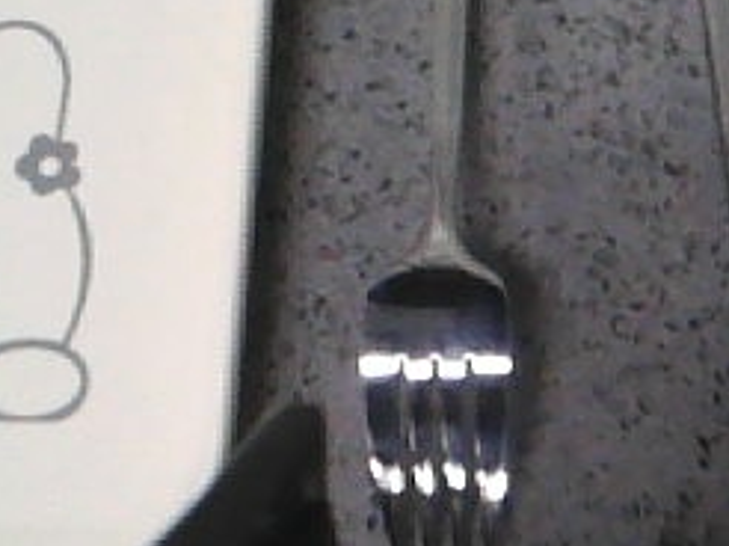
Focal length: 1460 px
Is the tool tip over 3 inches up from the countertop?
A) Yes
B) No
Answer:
A) Yes
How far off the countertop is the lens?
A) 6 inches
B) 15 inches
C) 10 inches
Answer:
C) 10 inches
